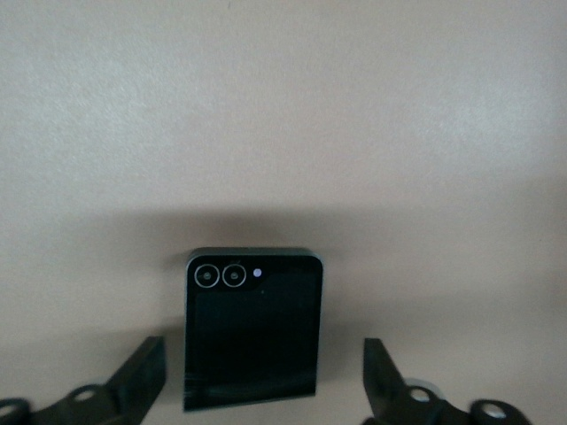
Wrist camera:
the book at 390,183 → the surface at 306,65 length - not visible
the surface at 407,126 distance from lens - 0.198 m
